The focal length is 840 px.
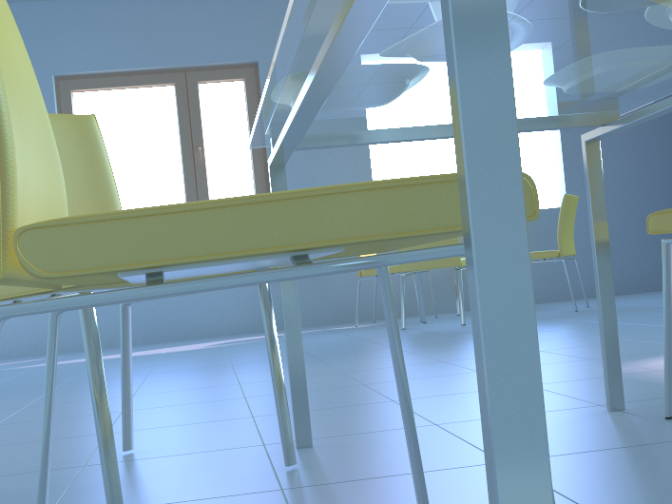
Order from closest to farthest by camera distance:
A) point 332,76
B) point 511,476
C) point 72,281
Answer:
point 511,476, point 72,281, point 332,76

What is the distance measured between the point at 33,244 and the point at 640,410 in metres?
1.39

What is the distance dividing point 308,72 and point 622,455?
2.48 feet

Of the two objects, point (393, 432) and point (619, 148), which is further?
point (619, 148)

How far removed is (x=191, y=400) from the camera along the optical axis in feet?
8.10

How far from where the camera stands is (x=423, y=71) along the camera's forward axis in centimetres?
115

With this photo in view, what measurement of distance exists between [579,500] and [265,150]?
534 cm

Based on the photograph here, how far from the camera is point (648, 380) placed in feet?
6.73

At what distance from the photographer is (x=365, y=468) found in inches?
54.0

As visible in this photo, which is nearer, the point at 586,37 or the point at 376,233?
the point at 376,233

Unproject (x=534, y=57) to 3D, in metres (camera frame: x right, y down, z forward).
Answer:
(0.26, -0.26, 1.14)

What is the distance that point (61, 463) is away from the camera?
5.41ft

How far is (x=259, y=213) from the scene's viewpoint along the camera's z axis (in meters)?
0.61

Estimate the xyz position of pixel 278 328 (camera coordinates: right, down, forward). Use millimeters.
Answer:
(-424, 559, 6124)

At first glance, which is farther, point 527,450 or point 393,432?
point 393,432

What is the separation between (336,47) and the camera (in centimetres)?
84

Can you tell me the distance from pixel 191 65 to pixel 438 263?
8.28ft

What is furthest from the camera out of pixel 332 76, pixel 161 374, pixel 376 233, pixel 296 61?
pixel 161 374

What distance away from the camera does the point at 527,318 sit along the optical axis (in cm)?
46

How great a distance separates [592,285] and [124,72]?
3.84m

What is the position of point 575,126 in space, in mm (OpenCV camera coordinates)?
(447, -234, 1611)

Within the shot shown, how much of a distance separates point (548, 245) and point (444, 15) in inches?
244

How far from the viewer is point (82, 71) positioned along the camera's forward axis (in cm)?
600
